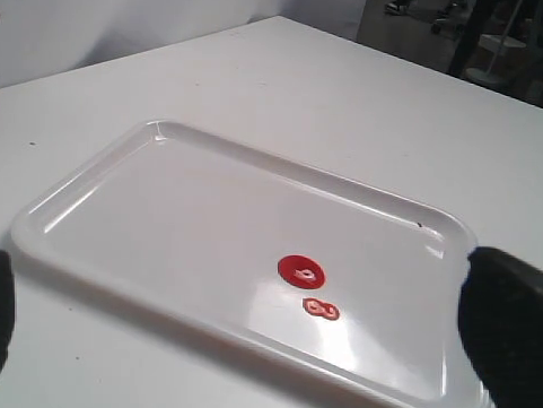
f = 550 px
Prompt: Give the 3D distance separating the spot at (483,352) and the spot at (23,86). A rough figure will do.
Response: roughly 49 cm

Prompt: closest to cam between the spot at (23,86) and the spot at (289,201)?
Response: Closer: the spot at (289,201)

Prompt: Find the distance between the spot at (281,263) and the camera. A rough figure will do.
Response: Approximately 36 cm.

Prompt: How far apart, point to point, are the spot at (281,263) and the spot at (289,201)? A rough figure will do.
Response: It's about 7 cm.

